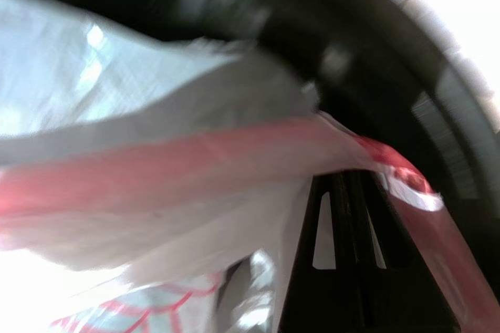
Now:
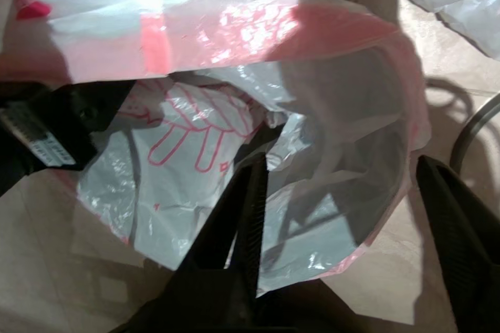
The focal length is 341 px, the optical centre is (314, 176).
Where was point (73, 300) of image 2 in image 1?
out of view
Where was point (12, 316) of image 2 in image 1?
out of view
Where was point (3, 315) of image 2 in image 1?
out of view
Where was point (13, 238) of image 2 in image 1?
out of view
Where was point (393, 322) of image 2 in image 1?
out of view
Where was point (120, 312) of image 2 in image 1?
out of view
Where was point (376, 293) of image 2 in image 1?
out of view
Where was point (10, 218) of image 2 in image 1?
out of view
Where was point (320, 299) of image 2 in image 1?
out of view
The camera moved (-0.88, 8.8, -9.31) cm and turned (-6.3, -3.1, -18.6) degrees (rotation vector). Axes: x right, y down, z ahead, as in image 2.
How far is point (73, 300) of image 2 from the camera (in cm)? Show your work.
Match in image 1: out of view, so can't triangulate
Estimated depth ≈ 78.8 cm
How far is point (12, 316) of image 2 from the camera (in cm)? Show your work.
Match in image 1: out of view, so can't triangulate
Estimated depth ≈ 86.8 cm
